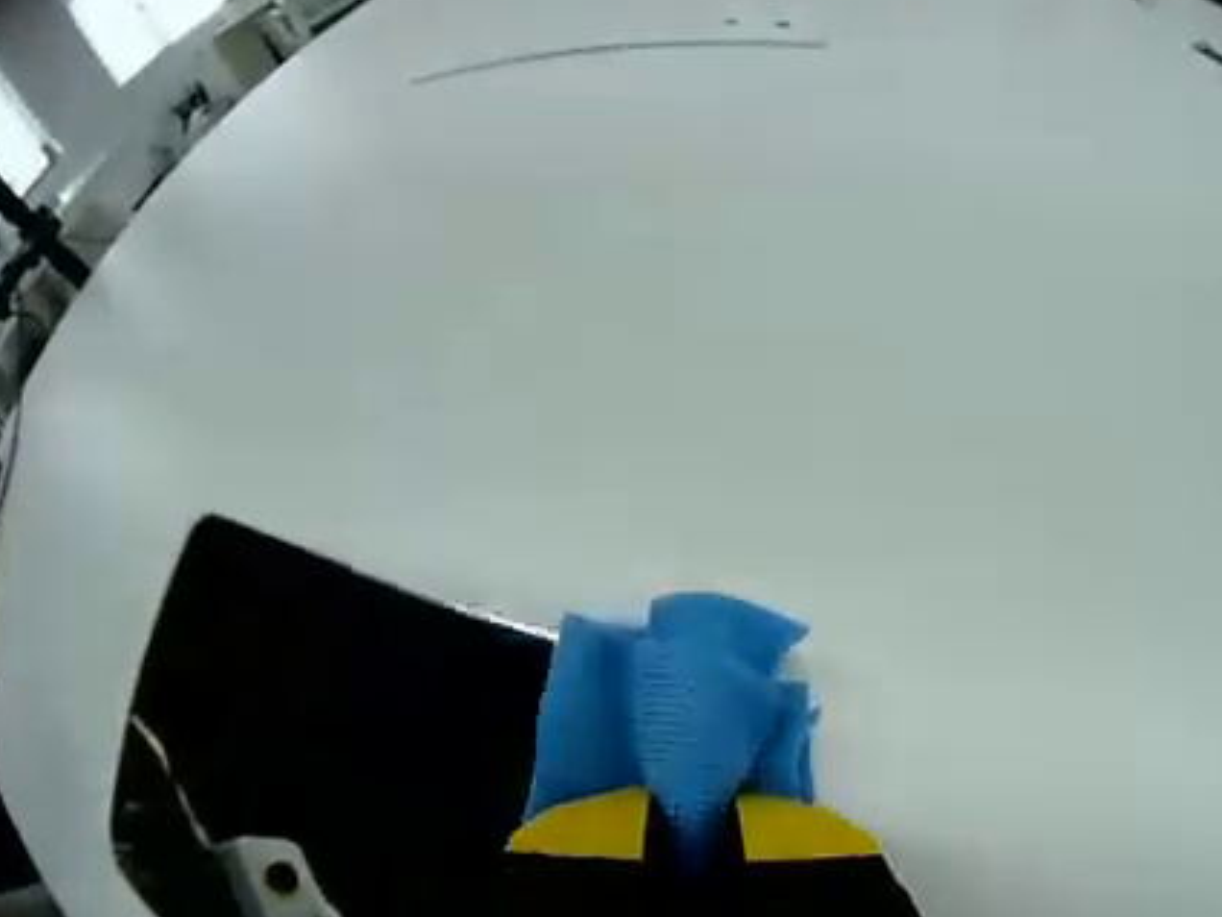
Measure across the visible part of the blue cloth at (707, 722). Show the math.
Physical span: about 5.6 cm
Opposite edges: (543, 701), (812, 736)
Span in pixels = sqrt((812 - 543)^2 + (736 - 701)^2) = 271 px
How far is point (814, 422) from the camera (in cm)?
16.8
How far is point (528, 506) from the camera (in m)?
0.175
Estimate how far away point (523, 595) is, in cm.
16.4
